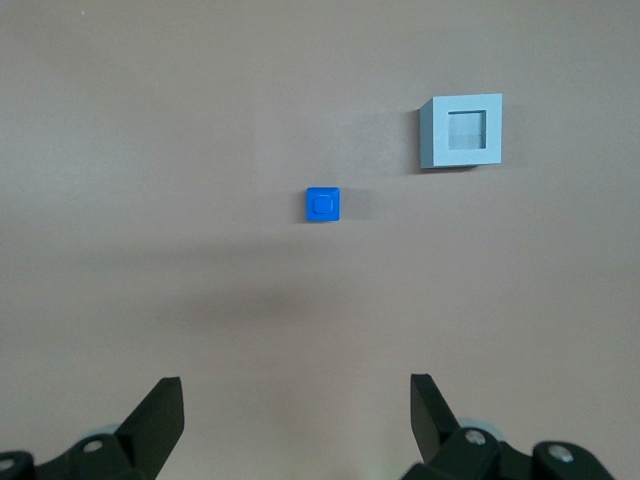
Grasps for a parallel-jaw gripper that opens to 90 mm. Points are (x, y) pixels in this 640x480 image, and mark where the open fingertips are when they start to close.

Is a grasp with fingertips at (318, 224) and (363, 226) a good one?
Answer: No

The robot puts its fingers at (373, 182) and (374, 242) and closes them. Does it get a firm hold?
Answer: No

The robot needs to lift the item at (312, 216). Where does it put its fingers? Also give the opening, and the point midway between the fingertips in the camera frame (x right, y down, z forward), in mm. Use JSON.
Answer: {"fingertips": [[301, 203], [346, 203]], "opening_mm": 65, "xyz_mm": [-1, -54, 560]}

